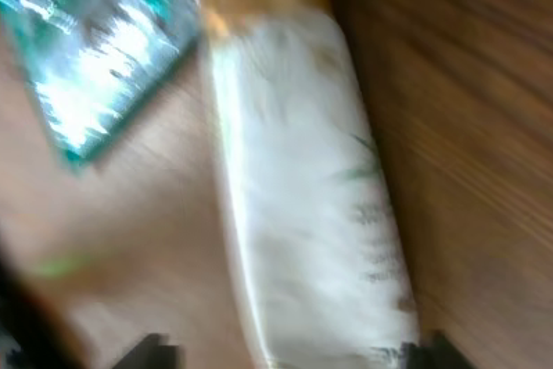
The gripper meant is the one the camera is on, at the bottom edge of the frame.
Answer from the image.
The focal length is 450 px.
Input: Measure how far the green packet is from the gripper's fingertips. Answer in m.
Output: 0.217 metres
